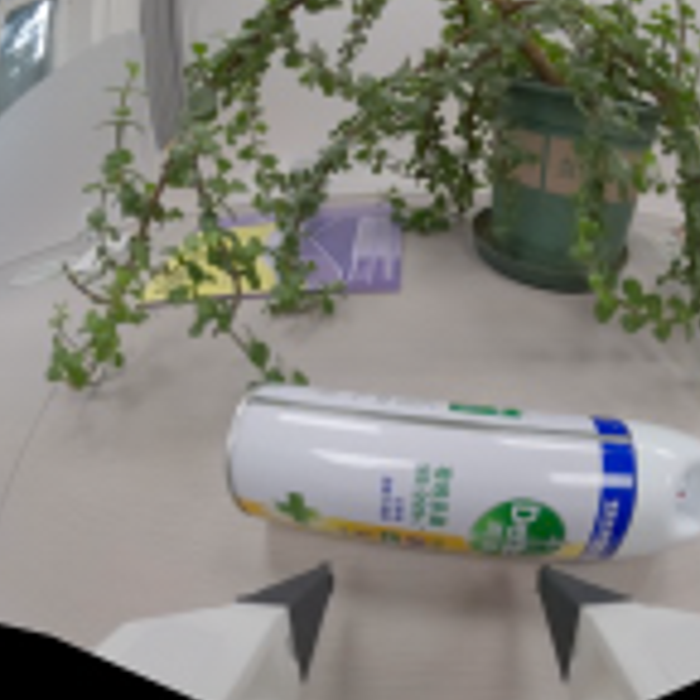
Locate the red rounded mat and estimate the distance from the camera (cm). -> No red rounded mat in view, so I can't say.
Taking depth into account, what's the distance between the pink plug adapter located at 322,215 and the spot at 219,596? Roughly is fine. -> I don't see a pink plug adapter.
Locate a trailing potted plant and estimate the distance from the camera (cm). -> 538,152, 26 cm
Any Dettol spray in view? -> yes
